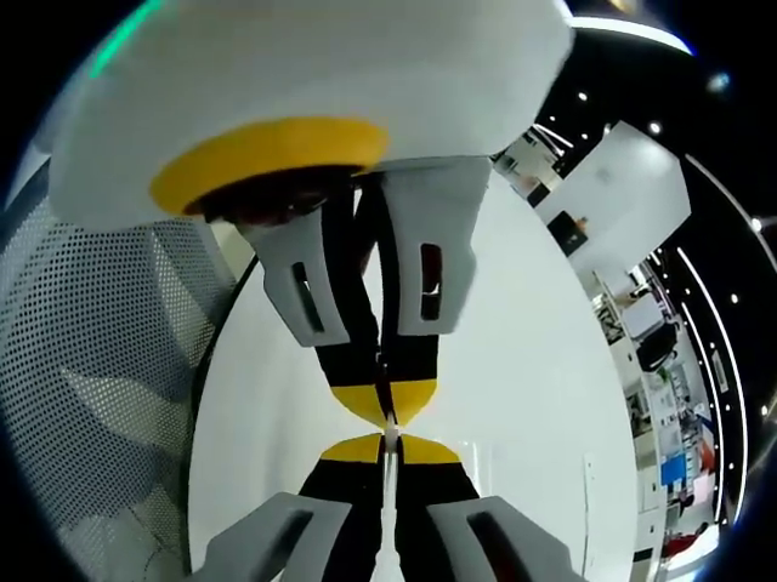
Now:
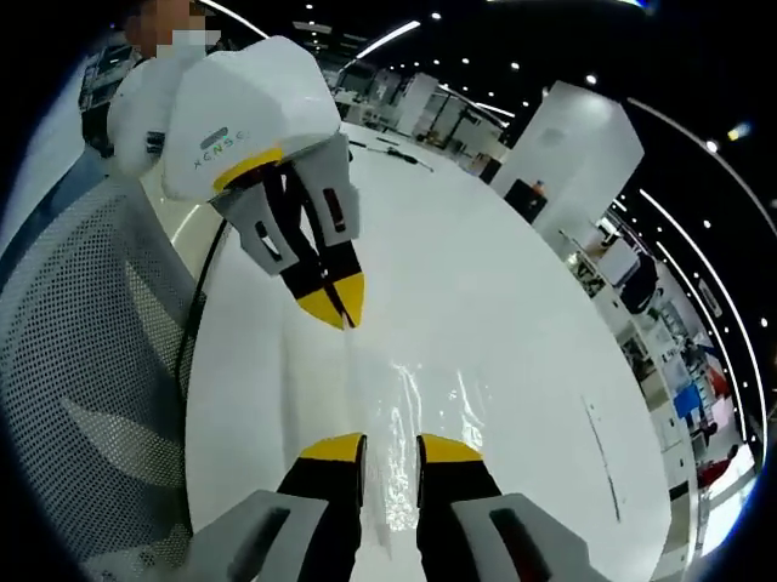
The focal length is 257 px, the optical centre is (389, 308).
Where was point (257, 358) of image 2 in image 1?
[287, 373]
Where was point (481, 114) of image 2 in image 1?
[538, 136]
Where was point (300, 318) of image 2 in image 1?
hidden
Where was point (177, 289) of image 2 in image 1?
[207, 275]
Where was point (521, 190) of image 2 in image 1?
[564, 223]
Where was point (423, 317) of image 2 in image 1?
[460, 353]
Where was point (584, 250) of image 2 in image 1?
[612, 296]
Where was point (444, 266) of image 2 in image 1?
[488, 298]
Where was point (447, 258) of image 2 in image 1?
[491, 290]
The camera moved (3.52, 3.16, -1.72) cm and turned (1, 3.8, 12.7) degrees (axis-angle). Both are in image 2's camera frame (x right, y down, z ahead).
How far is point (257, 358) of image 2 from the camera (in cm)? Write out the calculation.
Same point in image 1: (287, 373)
Lens distortion: too large to triangulate
Depth by eye ≈ 20.8 cm
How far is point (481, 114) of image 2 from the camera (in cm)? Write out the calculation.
Same point in image 1: (538, 136)
Lens distortion: too large to triangulate
Depth by eye ≈ 387.3 cm
